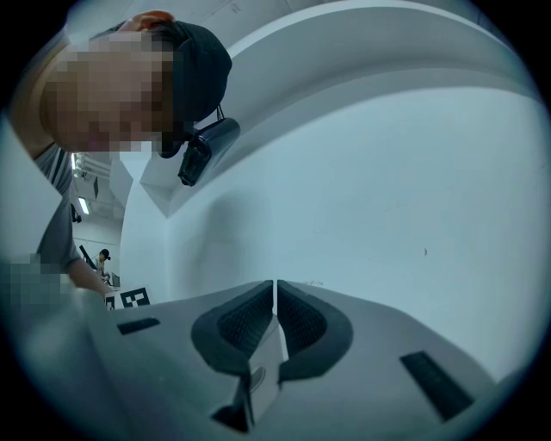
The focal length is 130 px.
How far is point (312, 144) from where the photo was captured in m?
0.214

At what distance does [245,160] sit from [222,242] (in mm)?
199

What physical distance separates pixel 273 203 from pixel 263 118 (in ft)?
0.800

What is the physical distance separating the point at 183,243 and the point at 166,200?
1.023 feet

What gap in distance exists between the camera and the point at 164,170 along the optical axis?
411 mm

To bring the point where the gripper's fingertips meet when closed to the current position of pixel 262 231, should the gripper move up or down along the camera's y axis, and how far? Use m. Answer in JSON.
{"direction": "up", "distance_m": 0.031}

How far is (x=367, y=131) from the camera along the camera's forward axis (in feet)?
0.550

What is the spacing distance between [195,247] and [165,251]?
280 mm

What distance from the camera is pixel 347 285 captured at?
15.5cm

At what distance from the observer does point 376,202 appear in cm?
15.3

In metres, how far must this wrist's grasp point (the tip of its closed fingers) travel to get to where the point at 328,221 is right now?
0.124

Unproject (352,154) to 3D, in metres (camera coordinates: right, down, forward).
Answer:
(0.122, -0.103, 0.177)

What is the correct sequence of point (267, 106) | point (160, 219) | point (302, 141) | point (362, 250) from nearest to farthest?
point (362, 250), point (302, 141), point (267, 106), point (160, 219)

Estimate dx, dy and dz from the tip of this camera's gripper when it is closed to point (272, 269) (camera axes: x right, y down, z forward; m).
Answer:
(0.001, 0.033, 0.107)

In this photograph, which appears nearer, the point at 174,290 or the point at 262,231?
the point at 262,231

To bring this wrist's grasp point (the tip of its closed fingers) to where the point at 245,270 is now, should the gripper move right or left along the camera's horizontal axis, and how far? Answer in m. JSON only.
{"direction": "left", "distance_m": 0.051}

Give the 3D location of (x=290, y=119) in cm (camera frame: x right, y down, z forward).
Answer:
(3.3, -22.3, 24.7)

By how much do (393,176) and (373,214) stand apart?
0.067 m

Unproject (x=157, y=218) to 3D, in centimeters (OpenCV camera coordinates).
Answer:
(-52.7, -0.4, 46.6)

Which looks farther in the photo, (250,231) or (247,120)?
(247,120)

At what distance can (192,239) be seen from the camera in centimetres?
35.5

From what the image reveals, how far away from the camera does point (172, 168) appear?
415 mm

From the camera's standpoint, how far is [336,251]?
0.562 ft

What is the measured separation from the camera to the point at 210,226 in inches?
12.41

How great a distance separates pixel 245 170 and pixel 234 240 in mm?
158

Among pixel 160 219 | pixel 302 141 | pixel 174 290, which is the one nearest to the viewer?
pixel 302 141

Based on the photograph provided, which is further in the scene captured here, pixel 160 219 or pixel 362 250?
pixel 160 219
